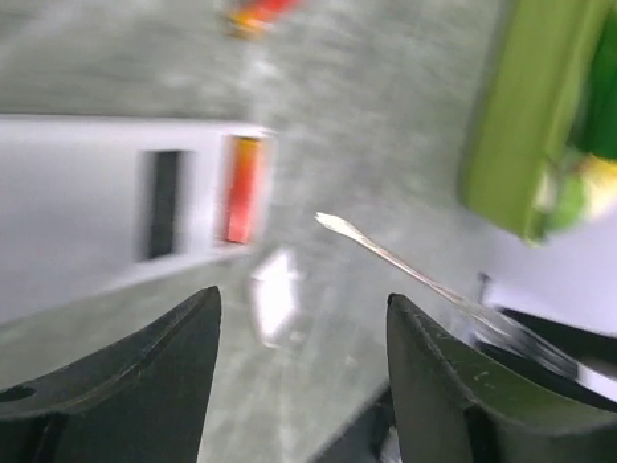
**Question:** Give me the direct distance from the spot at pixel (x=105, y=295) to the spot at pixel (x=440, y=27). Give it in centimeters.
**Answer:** 29.5 cm or so.

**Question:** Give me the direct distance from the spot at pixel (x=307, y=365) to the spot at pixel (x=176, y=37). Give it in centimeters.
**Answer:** 23.5 cm or so.

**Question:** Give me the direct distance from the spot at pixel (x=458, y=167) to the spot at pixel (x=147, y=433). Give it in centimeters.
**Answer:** 46.0 cm or so.

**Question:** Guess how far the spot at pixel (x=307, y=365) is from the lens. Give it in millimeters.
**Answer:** The camera is 347 mm from the spot at pixel (x=307, y=365).

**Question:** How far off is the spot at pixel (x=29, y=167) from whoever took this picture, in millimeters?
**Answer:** Looks like 132 mm.

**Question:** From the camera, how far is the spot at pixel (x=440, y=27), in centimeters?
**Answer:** Around 36.4 cm.

